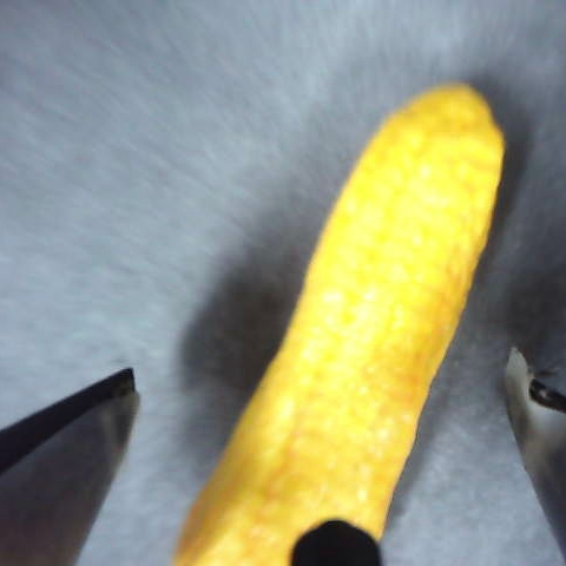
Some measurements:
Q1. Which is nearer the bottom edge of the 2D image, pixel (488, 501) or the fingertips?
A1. pixel (488, 501)

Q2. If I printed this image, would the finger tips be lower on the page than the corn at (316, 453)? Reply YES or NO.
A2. NO

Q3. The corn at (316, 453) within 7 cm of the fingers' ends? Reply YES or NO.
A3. YES

